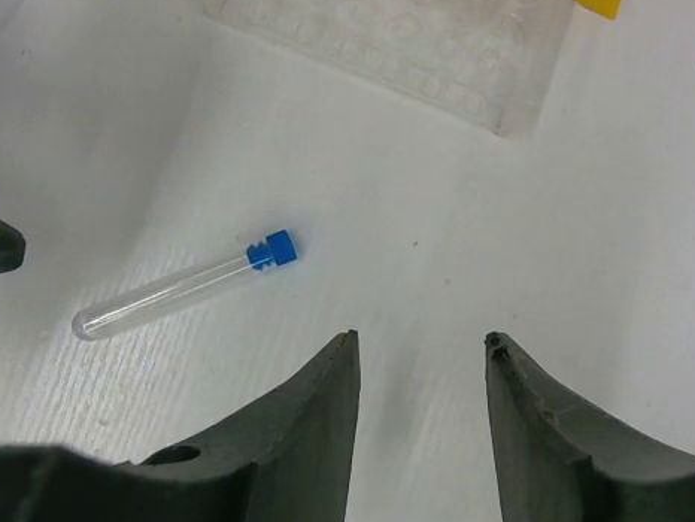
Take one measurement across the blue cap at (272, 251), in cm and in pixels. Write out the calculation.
Physical size ≈ 1.8 cm
Edge pixels: (250, 263), (293, 242)
Size in the image = √((293 - 250)² + (263 - 242)²) = 48 px
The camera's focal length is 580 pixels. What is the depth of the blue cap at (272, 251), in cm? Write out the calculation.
Distance = focal length × physical size / size in the image = 580 × 1.8 / 48 = 21.8 cm
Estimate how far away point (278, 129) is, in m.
0.236
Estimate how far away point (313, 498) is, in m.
0.089
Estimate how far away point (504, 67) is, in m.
0.257
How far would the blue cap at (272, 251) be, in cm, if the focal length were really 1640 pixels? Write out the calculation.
Distance = focal length × physical size / size in the image = 1640 × 1.8 / 48 = 61.5 cm
